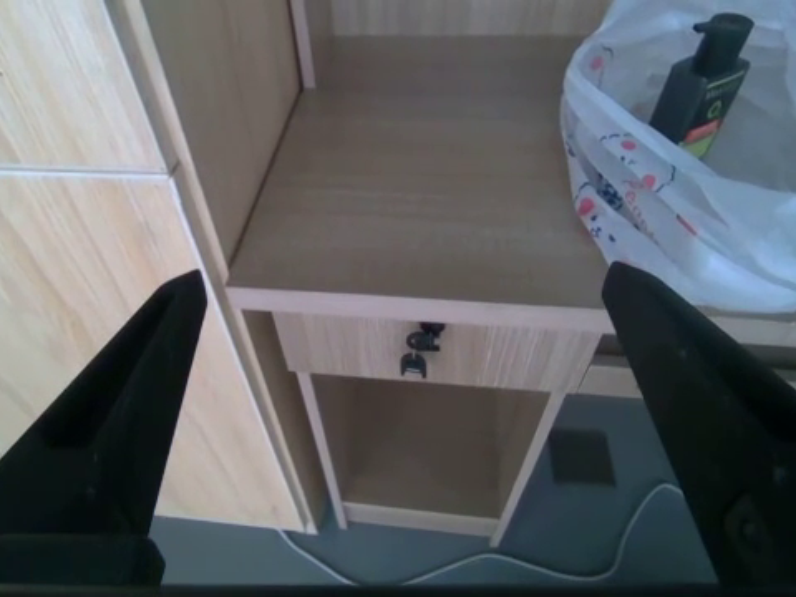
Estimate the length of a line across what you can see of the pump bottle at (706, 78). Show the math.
Real span ≈ 5.7 cm
Endpoints: (675, 63), (736, 93)
Span in the image = √((736 − 675)² + (93 − 63)²) = 68 px
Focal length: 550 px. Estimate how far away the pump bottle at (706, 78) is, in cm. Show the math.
Depth = focal length × real span / span in the image = 550 × 5.7 / 68 = 46.1 cm
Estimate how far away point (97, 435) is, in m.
0.084
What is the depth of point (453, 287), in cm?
43.1
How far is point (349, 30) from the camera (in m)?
0.709
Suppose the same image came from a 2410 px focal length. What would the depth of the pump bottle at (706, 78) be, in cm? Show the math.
Depth = focal length × real span / span in the image = 2410 × 5.7 / 68 = 202.0 cm
